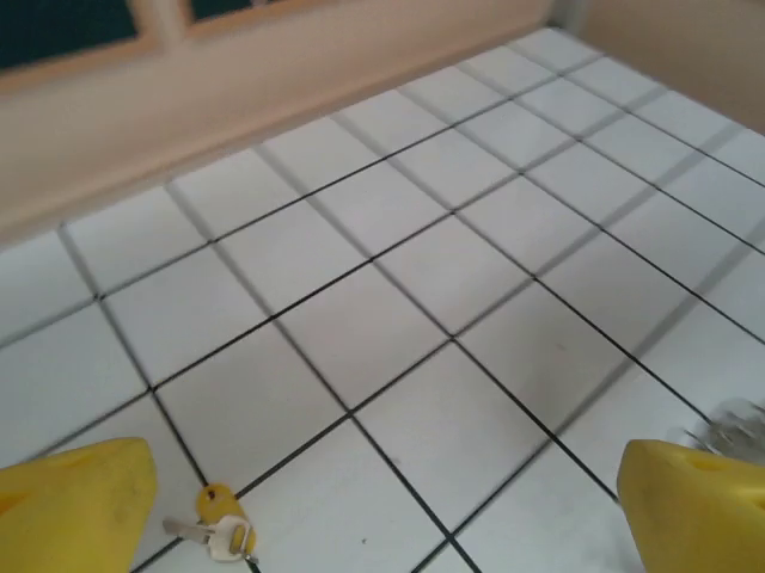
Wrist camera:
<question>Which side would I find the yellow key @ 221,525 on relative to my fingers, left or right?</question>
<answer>Left!</answer>
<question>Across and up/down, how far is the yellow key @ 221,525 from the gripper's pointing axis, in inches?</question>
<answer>It's 3.8 in left and 7.0 in down.</answer>
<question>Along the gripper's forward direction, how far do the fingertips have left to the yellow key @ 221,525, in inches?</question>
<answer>I'd say 4.7 in.</answer>
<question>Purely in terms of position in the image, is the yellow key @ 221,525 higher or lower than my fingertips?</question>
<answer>In the image, the yellow key @ 221,525 appears lower than the fingertips.</answer>
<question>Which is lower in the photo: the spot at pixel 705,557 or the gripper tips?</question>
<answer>In the photo, the spot at pixel 705,557 appears lower than the gripper tips.</answer>
